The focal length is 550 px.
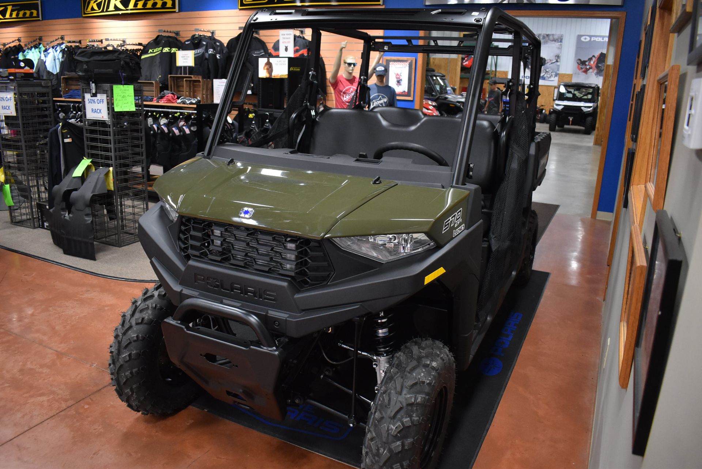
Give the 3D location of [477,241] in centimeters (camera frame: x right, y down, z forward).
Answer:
(51, 3, 219)

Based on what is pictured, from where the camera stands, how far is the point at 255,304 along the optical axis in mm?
1839

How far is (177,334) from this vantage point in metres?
1.95

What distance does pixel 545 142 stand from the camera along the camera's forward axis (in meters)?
3.66

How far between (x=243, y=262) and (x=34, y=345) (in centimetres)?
196

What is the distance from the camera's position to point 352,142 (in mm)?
3111

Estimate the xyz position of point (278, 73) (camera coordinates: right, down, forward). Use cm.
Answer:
(-85, -187, 636)

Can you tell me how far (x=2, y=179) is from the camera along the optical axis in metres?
5.51

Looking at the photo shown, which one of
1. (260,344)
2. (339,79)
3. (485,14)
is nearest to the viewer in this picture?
(260,344)

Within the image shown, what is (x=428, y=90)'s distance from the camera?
11.7 m

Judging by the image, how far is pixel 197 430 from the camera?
2.43m

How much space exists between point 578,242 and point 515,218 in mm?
3054

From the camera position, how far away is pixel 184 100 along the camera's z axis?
677 cm

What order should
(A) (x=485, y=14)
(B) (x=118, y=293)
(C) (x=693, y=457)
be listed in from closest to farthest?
(C) (x=693, y=457), (A) (x=485, y=14), (B) (x=118, y=293)

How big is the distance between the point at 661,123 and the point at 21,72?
6925 millimetres

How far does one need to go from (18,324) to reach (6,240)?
2.11 meters

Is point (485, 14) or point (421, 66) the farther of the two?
point (421, 66)

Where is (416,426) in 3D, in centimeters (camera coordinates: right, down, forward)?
(22, 64, 181)

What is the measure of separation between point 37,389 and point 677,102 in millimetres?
2914

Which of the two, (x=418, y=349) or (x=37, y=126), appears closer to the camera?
(x=418, y=349)

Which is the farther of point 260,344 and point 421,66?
point 421,66

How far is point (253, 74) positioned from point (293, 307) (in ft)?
21.1

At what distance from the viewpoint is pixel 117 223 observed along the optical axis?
16.2 feet
